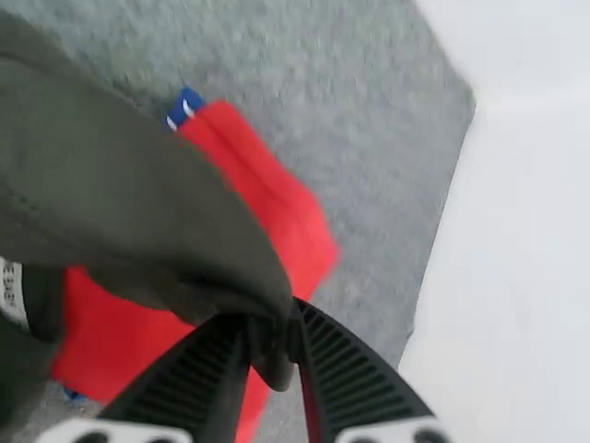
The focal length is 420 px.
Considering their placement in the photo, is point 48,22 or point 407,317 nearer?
point 48,22

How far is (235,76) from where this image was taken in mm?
279

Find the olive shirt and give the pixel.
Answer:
(138,221)

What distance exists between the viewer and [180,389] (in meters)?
0.087

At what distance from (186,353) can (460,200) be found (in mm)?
405

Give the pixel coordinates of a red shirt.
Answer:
[258,213]

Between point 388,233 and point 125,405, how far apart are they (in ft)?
1.158

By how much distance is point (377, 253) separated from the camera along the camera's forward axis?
0.397 meters

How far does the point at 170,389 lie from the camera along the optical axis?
0.086 meters

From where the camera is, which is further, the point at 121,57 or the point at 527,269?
the point at 527,269

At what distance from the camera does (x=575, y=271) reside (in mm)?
348

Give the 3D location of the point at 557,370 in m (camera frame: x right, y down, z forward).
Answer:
(0.212, 0.121, 0.333)

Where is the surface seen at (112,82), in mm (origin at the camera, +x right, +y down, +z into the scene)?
(-95, -72, 222)

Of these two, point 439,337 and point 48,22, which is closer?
point 48,22

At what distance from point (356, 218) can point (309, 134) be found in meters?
0.092

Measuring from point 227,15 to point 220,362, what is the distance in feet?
0.785

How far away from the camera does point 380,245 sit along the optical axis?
40.0 centimetres

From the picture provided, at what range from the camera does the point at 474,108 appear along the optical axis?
47.0cm

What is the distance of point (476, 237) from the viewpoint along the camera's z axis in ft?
1.379
